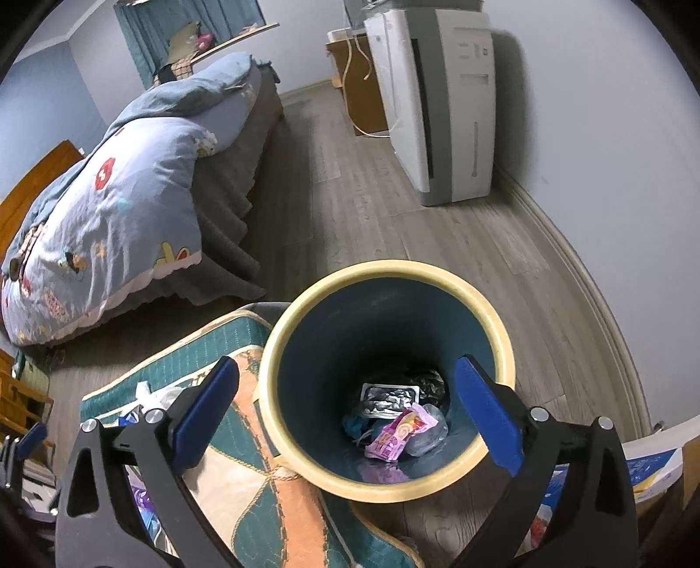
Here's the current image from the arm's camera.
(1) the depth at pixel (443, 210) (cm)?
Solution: 73 cm
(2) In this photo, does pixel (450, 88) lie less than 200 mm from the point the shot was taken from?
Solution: No
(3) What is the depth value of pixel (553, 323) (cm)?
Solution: 46 cm
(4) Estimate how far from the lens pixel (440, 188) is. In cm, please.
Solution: 70 cm
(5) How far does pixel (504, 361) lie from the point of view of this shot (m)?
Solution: 0.22 m
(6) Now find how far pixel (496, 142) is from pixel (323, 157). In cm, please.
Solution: 74 cm
